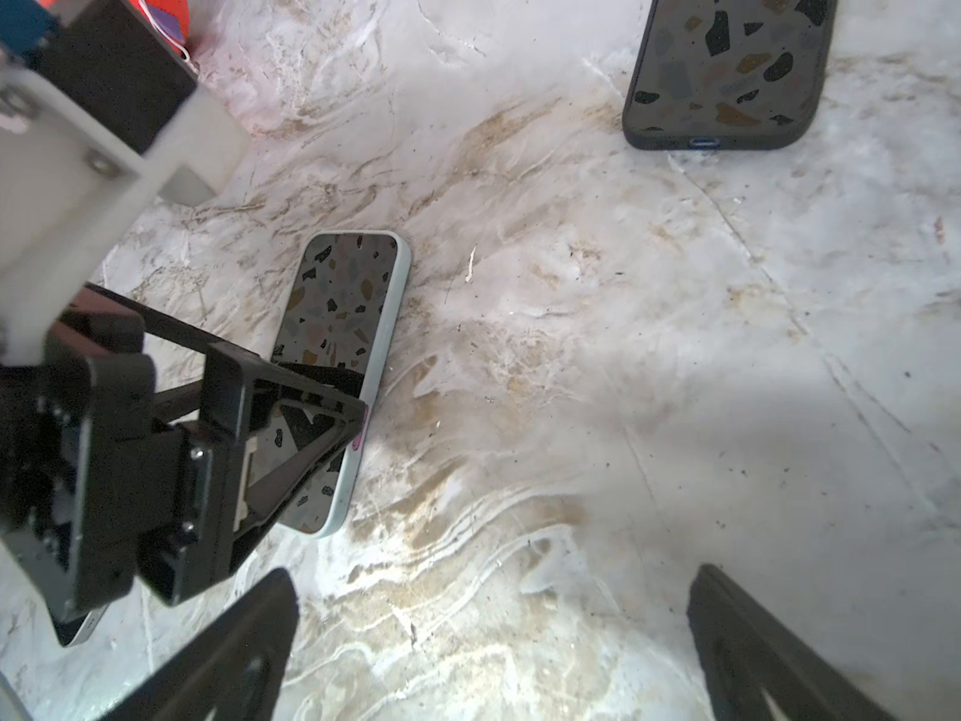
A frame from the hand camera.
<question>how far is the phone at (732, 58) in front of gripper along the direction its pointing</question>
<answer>14.4 centimetres.</answer>
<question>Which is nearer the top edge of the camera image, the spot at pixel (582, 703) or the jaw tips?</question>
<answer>The jaw tips.</answer>
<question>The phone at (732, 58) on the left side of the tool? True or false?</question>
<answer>False.</answer>
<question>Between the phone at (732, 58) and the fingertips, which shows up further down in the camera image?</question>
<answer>The fingertips.</answer>
